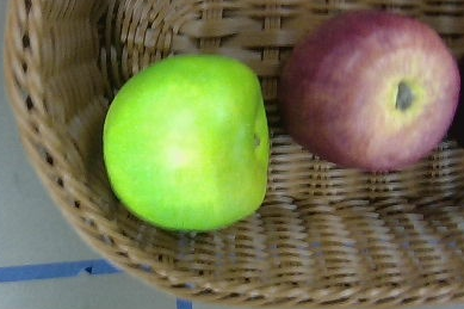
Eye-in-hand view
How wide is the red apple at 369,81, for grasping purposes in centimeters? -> 7.9 cm.
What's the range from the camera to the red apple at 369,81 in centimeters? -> 24.1 cm.
